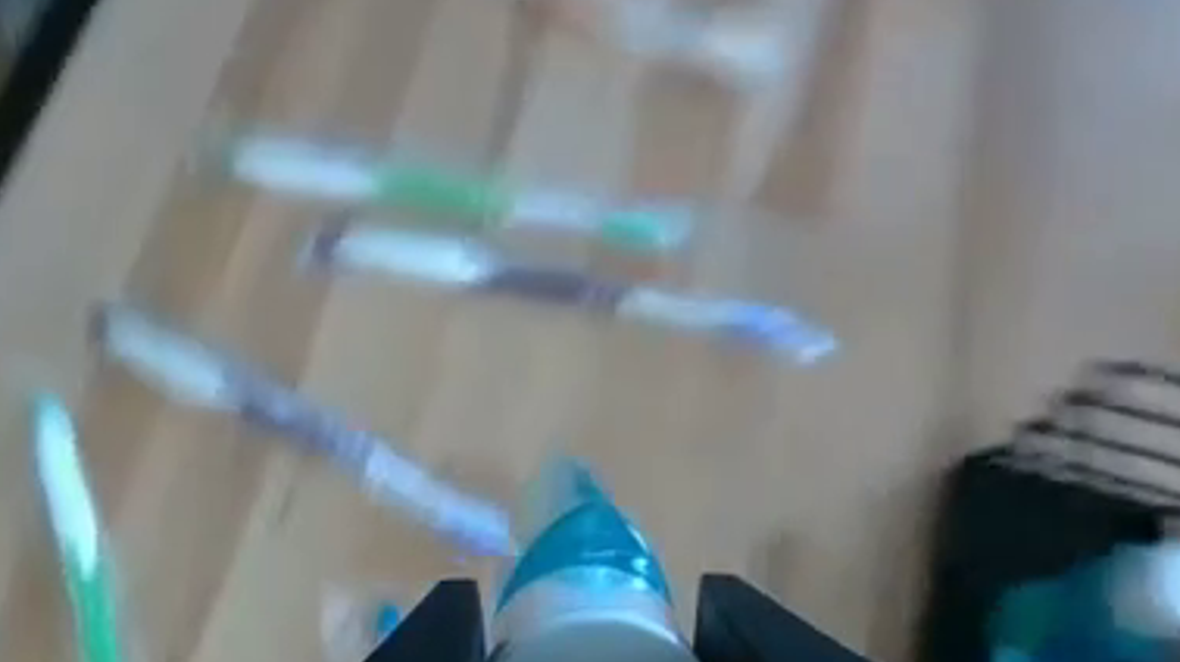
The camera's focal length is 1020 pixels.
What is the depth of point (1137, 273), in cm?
39.5
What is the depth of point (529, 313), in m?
0.38
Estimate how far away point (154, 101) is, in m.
0.41
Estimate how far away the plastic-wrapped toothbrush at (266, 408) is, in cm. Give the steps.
True size: about 17.3 cm
Endpoints: (97, 322), (511, 534)
Size in pixels = sqrt((511 - 97)^2 + (534 - 322)^2) = 465 px
Depth = focal length * true size / size in pixels = 1020 * 17.3 / 465 = 37.9 cm
